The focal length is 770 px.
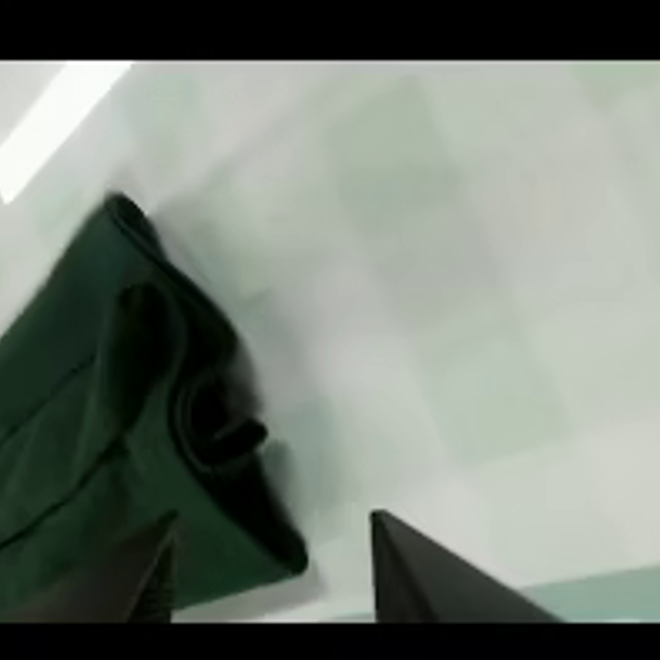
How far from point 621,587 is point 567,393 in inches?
2.33

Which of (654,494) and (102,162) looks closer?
(654,494)

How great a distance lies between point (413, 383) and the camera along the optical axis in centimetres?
25.5

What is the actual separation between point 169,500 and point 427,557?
0.15m

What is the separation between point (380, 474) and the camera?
26.8 centimetres

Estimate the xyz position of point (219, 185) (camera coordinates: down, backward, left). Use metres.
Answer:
(-0.054, -0.288, 0.041)

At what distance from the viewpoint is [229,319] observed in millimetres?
297

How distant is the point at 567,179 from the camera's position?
0.709 ft

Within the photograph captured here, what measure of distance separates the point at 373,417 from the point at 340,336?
0.03 meters

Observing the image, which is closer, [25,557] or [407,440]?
[407,440]

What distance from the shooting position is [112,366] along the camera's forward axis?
11.12 inches

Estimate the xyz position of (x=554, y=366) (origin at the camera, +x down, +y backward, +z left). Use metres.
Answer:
(0.011, -0.227, -0.064)

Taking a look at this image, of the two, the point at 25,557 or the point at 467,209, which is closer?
the point at 467,209

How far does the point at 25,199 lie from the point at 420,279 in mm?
210

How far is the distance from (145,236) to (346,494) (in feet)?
0.42

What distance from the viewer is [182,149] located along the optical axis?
29.5cm

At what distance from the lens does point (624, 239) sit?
0.21m

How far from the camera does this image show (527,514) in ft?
0.79

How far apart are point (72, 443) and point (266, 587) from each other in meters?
0.11

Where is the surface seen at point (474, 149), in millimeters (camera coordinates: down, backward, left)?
(-52, -229, -41)

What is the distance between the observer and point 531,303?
0.23 meters
